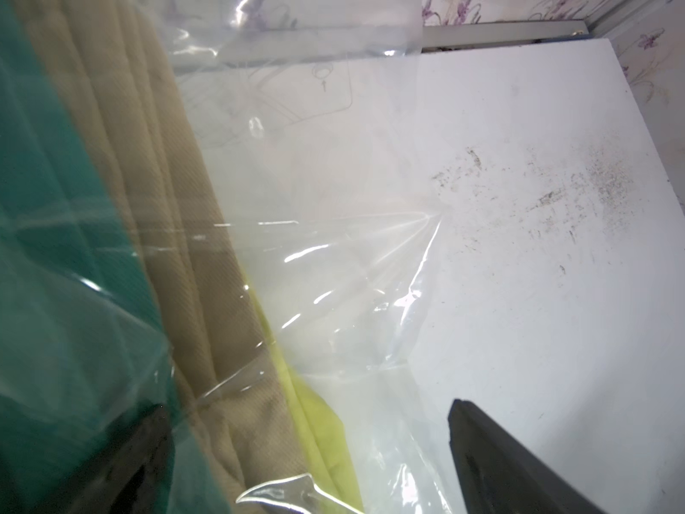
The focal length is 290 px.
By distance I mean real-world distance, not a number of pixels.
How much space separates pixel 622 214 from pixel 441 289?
290mm

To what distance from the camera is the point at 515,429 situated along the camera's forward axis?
0.756 feet

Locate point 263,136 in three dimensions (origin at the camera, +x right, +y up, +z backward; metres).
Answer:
(-0.051, 0.071, -0.176)

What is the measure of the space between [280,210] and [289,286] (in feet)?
0.143

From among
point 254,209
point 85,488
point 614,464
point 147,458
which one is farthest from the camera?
point 614,464

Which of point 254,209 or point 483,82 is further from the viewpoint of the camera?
point 483,82

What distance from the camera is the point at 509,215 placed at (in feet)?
0.886

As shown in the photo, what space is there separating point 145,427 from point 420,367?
0.165 metres

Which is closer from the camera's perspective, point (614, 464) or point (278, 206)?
point (278, 206)

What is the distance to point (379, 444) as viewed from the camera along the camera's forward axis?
17.7cm

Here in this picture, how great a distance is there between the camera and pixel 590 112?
37.1 cm

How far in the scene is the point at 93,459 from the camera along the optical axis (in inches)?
2.55

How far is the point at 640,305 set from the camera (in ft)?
1.126

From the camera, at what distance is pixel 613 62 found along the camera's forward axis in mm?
425

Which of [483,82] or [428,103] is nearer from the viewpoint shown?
[428,103]

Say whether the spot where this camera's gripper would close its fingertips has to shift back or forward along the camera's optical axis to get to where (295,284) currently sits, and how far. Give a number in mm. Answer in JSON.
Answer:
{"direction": "forward", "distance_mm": 74}

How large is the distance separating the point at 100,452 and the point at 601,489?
14.19 inches

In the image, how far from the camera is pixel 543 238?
28.7 cm

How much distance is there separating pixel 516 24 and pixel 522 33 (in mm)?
13

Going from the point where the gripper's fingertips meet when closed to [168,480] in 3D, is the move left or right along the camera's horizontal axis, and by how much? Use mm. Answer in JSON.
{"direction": "left", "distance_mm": 47}

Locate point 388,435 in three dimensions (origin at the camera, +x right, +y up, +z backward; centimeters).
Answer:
(2.7, -10.2, -18.1)

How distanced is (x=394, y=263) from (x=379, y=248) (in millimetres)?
15

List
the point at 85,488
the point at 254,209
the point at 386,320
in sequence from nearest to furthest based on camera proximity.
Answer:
the point at 85,488
the point at 254,209
the point at 386,320

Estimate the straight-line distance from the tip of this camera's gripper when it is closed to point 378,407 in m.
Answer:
0.098

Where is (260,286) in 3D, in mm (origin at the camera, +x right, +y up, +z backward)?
(-47, -16, -160)

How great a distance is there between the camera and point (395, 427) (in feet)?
0.604

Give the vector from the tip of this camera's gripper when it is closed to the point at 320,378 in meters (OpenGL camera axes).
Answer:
(-0.004, -0.016, -0.072)
